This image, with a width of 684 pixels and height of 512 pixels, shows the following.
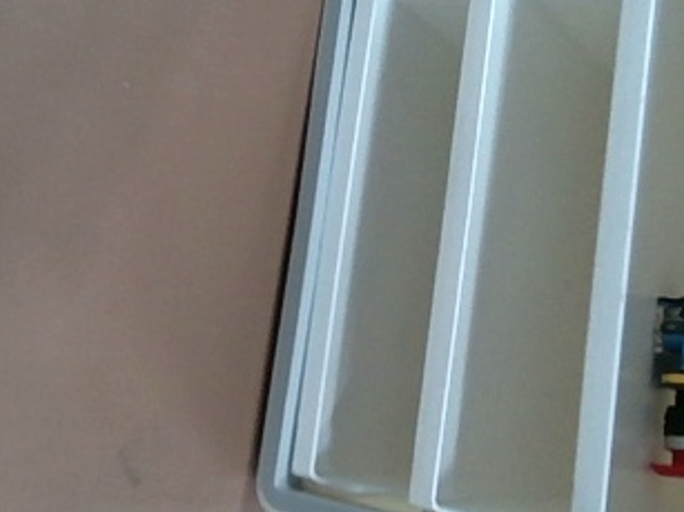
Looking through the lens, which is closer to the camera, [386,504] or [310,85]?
[386,504]

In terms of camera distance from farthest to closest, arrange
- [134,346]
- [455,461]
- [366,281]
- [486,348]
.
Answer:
1. [366,281]
2. [486,348]
3. [455,461]
4. [134,346]

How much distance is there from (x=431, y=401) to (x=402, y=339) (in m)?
0.074

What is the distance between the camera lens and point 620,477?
1.126ft

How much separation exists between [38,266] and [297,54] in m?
0.182

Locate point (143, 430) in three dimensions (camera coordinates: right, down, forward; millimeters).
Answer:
(-84, 74, 357)

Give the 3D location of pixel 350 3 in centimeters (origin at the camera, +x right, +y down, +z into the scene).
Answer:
(0.3, -12.7, 44.0)

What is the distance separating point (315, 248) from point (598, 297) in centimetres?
13.7

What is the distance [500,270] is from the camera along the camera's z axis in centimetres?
41.8

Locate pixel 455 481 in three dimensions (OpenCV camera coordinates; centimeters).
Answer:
(4.8, 9.7, 37.7)

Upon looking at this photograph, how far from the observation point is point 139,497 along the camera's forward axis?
35.6 centimetres

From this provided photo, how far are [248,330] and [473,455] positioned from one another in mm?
117

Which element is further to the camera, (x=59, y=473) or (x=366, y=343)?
(x=366, y=343)

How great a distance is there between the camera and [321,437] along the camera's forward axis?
41.1 centimetres

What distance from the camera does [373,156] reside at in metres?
0.436

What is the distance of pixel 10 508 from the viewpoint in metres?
0.304

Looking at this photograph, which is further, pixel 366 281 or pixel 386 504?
pixel 366 281

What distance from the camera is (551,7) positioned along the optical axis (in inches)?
17.65

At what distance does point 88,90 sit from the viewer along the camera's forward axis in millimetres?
325

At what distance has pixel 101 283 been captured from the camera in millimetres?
335

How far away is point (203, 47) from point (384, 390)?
187 millimetres

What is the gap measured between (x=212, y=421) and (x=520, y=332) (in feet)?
0.514

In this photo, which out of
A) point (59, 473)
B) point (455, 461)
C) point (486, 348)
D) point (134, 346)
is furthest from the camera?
point (486, 348)
